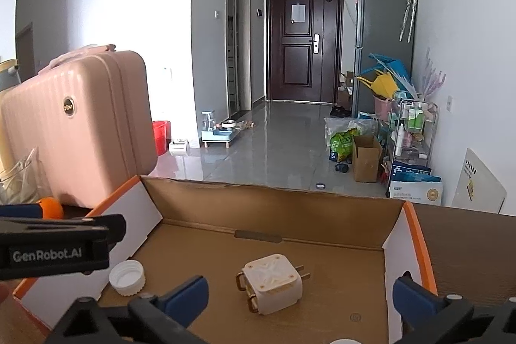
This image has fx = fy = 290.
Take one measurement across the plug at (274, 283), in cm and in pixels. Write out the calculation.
Physical size ≈ 5.0 cm
Opposite edges: (264, 257), (285, 308)
Size in pixels = √((285 - 264)² + (308 - 257)²) = 55 px
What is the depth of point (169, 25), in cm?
201.7
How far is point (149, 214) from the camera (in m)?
0.335
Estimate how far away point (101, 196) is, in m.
0.346
